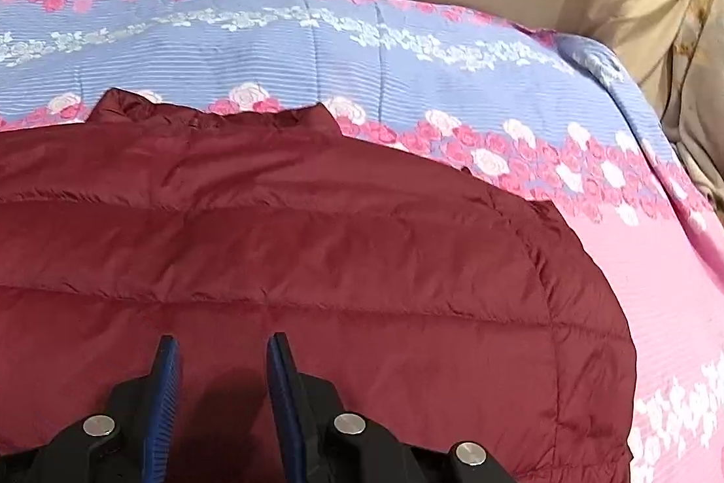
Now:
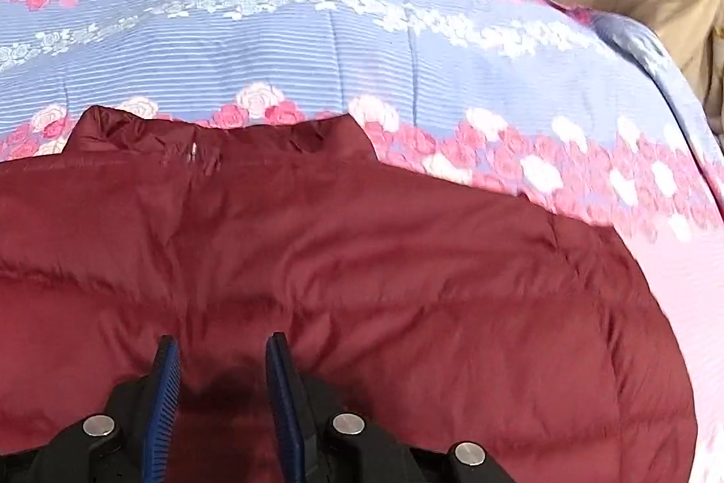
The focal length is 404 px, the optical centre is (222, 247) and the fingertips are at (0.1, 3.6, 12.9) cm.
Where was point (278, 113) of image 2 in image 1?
[263, 107]
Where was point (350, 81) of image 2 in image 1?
[326, 84]
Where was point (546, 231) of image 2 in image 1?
[484, 196]
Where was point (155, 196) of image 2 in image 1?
[163, 160]
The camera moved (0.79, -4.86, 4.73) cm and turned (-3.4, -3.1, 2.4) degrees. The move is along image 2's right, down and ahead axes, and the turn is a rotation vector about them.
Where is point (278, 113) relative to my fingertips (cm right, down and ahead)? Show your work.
Match in image 1: (263, 107)
Lens distortion: small
With the camera's turn undone = (263, 107) rotated by (3.4, 3.1, -2.4) degrees = (280, 76)
Parallax in y = 76 - 113 = -37 px
Pixels from centre = 76 - 247 = -171 px
Depth = (focal length * move down - pixels from centre * move ahead) / parallax = (404 * (-4.86) - (-171) * 4.73) / (-37) = (-1963.44 - (-808.83)) / (-37) = -1154.61 / (-37) = 31.2 cm
Right of the camera: about 4.5 cm
Down from the camera: about -10.8 cm
From the fingertips = (right, down, depth) - fingertips = (4.5, -10.8, 31.2) - (0.1, 3.6, 12.9) = (4.4, -14.4, 18.3) cm
Would closing now pinch that exact spot? no
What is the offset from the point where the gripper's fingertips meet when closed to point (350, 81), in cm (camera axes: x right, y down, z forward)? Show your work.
Match in image 1: (326, 84)
Lens distortion: large, but it has little effect on this depth
With the camera's turn undone = (326, 84) rotated by (3.4, 3.1, -2.4) degrees = (345, 48)
Parallax in y = 48 - 81 = -33 px
Pixels from centre = 48 - 247 = -199 px
Depth = (focal length * move down - pixels from centre * move ahead) / parallax = (404 * (-4.86) - (-199) * 4.73) / (-33) = (-1963.44 - (-941.27)) / (-33) = -1022.17 / (-33) = 31.0 cm
Right of the camera: about 10.8 cm
Down from the camera: about -14.0 cm
From the fingertips = (right, down, depth) - fingertips = (10.8, -14.0, 31.0) - (0.1, 3.6, 12.9) = (10.7, -17.6, 18.1) cm
Would closing now pinch that exact spot? no
